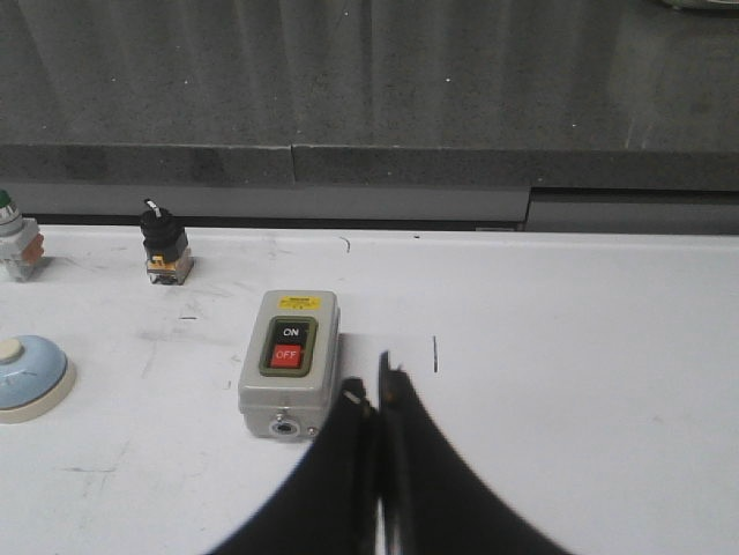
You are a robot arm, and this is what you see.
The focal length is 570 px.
the spot at column 281, row 461 camera range	37 cm
depth order the spot at column 589, row 513 vs the spot at column 147, row 215 - farther	the spot at column 147, row 215
distance camera to the spot at column 674, row 302	48 cm
